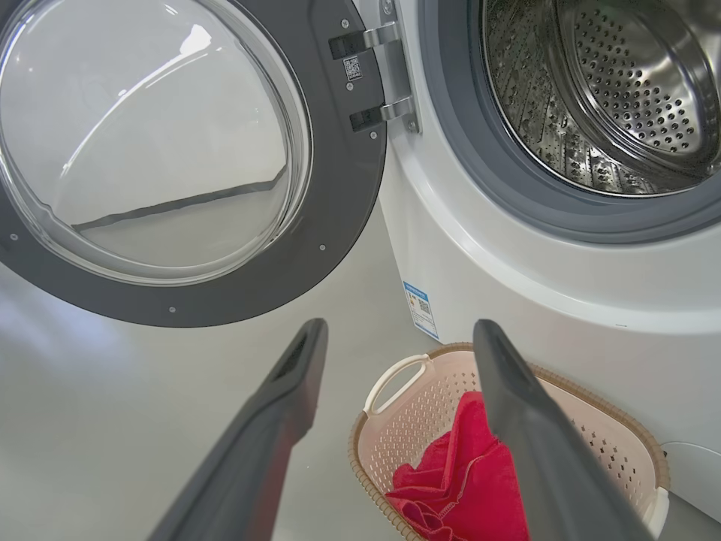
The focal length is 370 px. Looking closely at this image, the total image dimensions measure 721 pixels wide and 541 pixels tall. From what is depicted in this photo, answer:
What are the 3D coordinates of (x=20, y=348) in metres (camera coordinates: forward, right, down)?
(1.060, -0.961, 0.220)

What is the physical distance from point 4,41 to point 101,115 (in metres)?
0.09

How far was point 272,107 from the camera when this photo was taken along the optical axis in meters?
0.36

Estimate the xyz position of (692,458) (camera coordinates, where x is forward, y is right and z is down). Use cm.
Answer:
(30.6, 30.9, 17.7)

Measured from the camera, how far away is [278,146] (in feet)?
1.27

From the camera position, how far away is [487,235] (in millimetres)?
417

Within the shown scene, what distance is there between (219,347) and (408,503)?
0.60 metres

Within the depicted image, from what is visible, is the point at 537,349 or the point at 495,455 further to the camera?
the point at 537,349

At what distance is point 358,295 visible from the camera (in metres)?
0.84

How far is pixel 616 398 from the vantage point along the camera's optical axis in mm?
351

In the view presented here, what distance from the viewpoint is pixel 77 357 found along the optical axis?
947 millimetres

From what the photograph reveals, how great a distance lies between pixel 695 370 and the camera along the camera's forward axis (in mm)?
266

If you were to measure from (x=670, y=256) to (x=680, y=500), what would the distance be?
0.957 ft

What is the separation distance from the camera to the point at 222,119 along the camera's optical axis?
35.7 cm

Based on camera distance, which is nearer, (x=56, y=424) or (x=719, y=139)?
(x=719, y=139)

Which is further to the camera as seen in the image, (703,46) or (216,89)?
(703,46)

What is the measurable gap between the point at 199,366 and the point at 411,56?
71.2cm

